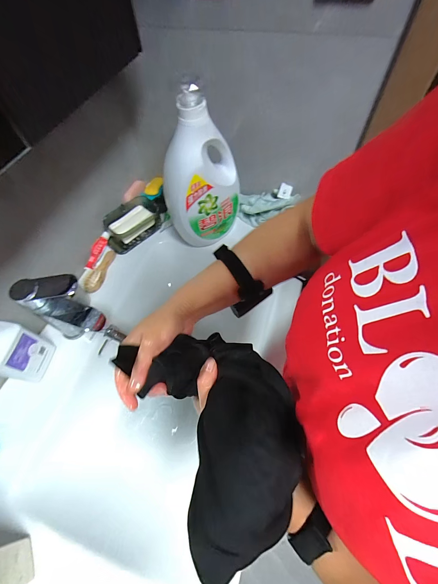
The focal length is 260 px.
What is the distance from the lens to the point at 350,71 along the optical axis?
47.9cm

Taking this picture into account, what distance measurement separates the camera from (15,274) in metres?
0.50

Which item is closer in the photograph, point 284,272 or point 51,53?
point 284,272

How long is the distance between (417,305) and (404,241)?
0.05 metres

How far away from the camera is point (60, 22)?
1.405 ft

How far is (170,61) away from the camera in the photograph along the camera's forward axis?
55.4 cm

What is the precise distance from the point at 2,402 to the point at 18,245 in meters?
0.31

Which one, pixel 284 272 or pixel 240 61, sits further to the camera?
pixel 240 61

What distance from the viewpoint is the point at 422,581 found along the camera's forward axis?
14.3cm

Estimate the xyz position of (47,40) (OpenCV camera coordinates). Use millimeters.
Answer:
(-301, -440, 457)

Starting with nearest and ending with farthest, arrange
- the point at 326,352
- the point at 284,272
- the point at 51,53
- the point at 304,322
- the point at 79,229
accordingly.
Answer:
the point at 326,352, the point at 304,322, the point at 284,272, the point at 51,53, the point at 79,229

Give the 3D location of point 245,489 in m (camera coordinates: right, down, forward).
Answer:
(0.019, 0.142, 0.189)

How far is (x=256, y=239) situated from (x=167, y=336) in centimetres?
17.1

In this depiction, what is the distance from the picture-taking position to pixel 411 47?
39.4 cm

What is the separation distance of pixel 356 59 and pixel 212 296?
1.620 ft

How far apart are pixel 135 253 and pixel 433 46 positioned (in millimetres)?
667

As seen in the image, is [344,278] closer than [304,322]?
Yes

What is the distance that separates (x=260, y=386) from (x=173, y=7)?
1.960 ft

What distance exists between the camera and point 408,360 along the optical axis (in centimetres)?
17.4

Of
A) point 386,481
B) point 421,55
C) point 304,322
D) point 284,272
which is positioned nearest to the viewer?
point 386,481

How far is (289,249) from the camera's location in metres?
0.34

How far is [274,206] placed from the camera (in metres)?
0.63

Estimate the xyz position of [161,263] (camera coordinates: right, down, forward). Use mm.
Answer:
(-155, -77, 708)
